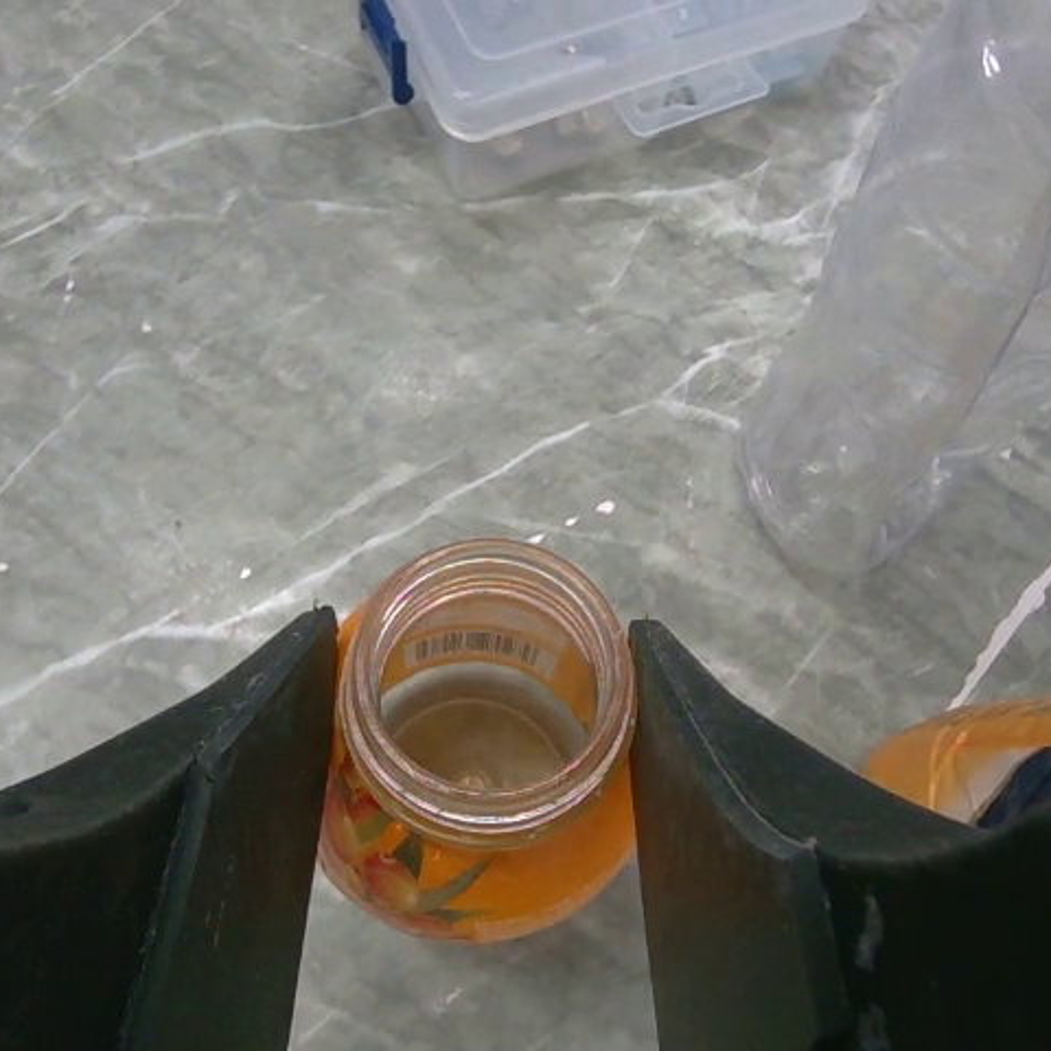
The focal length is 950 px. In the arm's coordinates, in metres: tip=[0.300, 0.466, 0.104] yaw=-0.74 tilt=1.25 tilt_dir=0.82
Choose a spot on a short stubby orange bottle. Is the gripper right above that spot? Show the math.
Short stubby orange bottle: pixel (478, 833)
Going straight down, the gripper lands at: (482, 640)
Offset right in the picture ~ 0.001 m
Offset up in the picture ~ -0.030 m
Picture right, in the arm's axes = (cos(yaw), sin(yaw)) = (cos(-0.74), sin(-0.74)) = (0.738, -0.674)
Picture up, in the arm's axes = (-sin(yaw), cos(yaw)) = (0.674, 0.738)
Move = offset right * picture right + offset up * picture up = 0.001 * (0.738, -0.674) + (-0.030) * (0.674, 0.738) = (-0.019, -0.023) m
Goal = tip + move = (0.300, 0.466) + (-0.019, -0.023) = (0.281, 0.443) m
Length of the move = sqrt((-0.019)**2 + (-0.023)**2) = 0.030 m
Lined up (within 0.02 m)? 0.030 >= 0.02, so no
